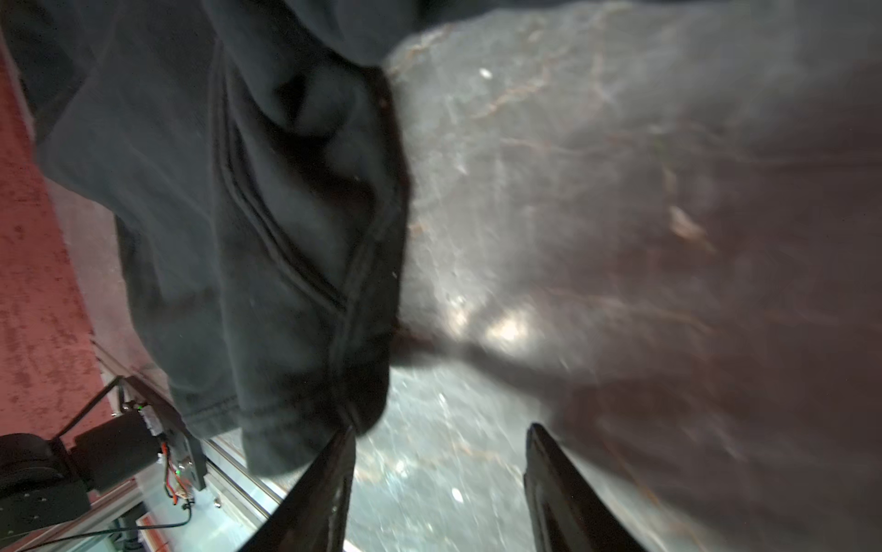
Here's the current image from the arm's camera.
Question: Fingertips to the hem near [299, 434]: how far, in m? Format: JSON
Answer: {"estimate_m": 0.044}

